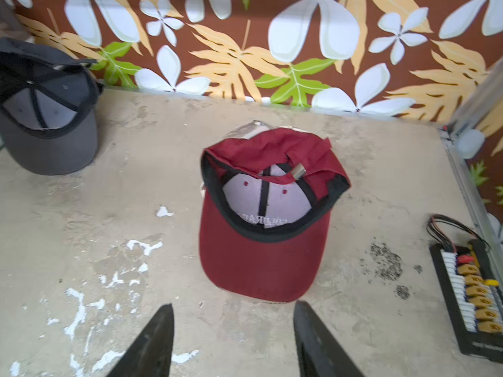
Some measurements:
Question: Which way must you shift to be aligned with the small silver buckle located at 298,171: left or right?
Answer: Right

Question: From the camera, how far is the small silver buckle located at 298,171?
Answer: 33.8 centimetres

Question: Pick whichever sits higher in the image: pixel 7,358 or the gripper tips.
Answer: The gripper tips

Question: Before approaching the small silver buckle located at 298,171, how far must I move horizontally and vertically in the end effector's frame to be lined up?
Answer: Right: 9.5 centimetres, down: 4.4 centimetres

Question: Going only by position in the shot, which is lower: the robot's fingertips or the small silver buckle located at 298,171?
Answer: The robot's fingertips

